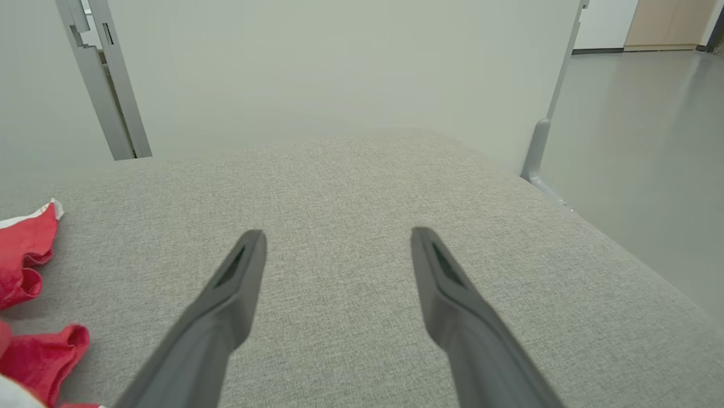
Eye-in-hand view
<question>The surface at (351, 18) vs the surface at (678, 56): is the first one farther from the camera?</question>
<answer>Nope.</answer>
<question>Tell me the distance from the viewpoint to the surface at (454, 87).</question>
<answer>87.3 cm.</answer>
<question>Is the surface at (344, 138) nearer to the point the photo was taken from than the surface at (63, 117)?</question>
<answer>Yep.</answer>
